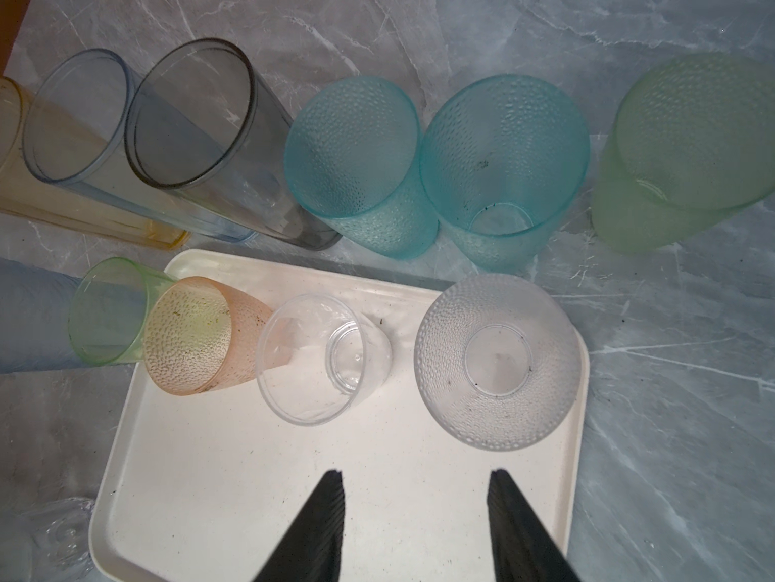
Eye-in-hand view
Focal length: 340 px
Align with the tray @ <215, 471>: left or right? Left.
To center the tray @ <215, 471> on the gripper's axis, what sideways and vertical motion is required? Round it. 0.17 metres left, 0.17 metres down.
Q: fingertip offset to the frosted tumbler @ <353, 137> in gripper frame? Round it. 0.04 metres left, 0.07 metres up, 0.16 metres forward.
